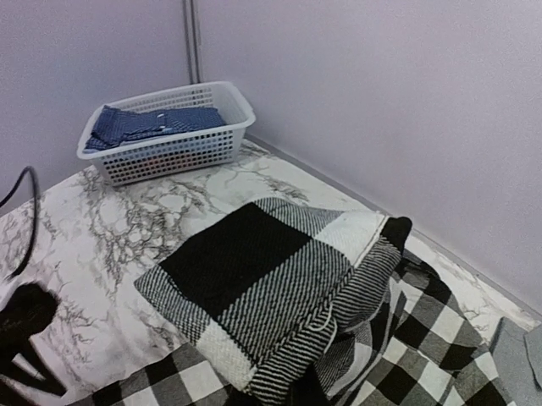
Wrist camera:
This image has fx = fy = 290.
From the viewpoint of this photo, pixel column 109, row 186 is 551 millimetres away.
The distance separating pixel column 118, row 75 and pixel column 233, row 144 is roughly 369 millimetres.
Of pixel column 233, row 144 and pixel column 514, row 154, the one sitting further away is pixel column 233, row 144.
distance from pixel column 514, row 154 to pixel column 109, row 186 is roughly 713 millimetres
